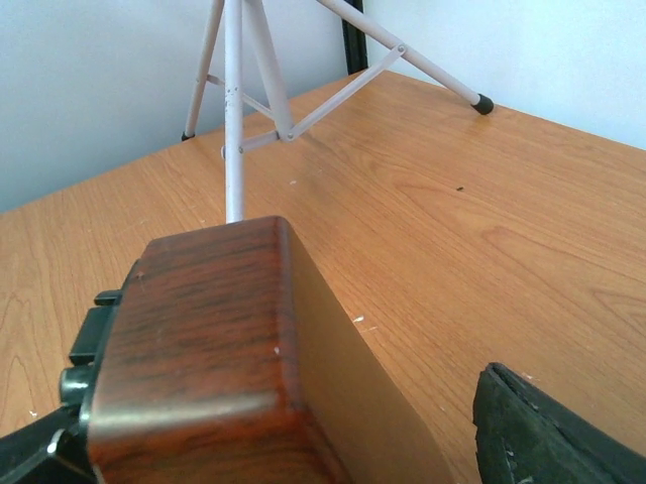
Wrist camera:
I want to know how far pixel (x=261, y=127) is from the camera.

Roughly 0.57 meters.

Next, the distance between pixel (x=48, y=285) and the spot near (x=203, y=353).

Roughly 0.41 meters.

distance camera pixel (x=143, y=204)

Roughly 0.46 meters.

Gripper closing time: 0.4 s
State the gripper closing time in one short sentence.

The gripper closing time is 0.4 s.

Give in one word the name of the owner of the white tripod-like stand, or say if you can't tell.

Unknown

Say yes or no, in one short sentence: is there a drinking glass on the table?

No, there is no drinking glass on the table.

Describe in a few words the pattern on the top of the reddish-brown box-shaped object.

Dark streaky wood grain

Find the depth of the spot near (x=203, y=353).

Roughly 0.05 meters.

